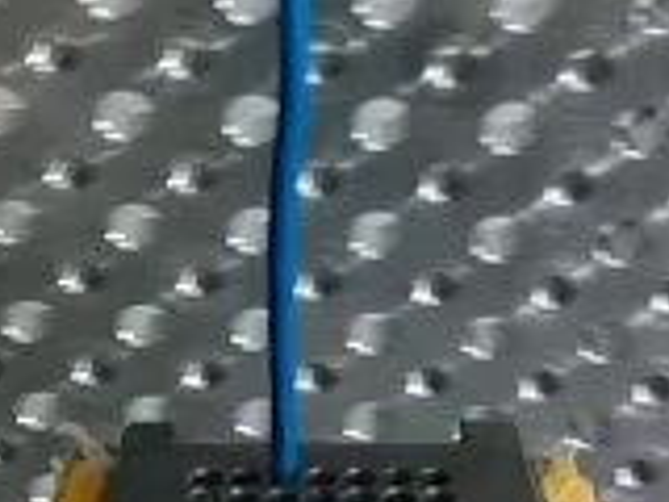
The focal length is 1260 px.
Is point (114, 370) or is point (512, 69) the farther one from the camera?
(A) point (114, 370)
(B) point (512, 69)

(A)

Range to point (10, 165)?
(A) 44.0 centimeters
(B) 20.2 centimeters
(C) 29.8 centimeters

(B)

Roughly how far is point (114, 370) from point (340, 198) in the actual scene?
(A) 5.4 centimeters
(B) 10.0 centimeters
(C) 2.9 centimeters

(A)

